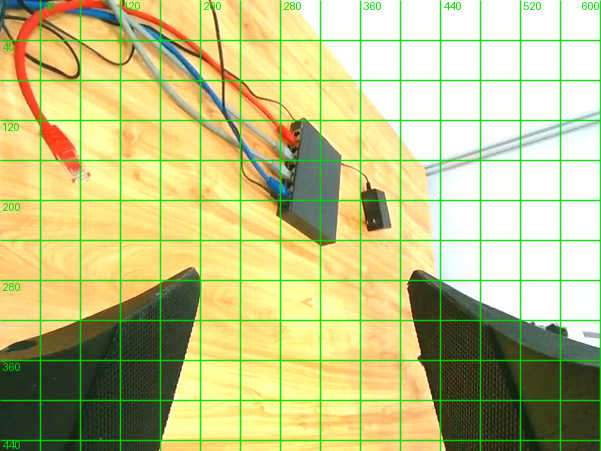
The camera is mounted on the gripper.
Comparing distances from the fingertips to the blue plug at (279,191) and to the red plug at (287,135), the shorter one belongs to the blue plug.
